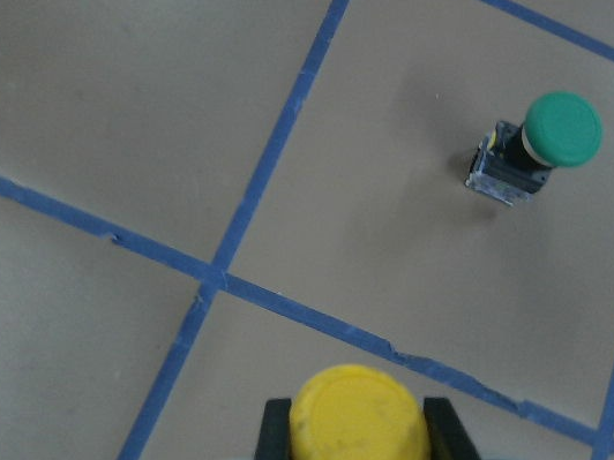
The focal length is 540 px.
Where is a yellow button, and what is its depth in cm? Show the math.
Location: (357, 424)
Edges: (291, 440), (427, 440)
Size in pixels = 427 - 291 = 136 px
Physical size ≈ 3.5 cm
Depth = focal length * physical size / size in pixels = 540 * 3.5 / 136 = 13.9 cm
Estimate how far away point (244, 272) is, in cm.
29.9
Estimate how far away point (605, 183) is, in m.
0.34
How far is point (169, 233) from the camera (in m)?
0.30
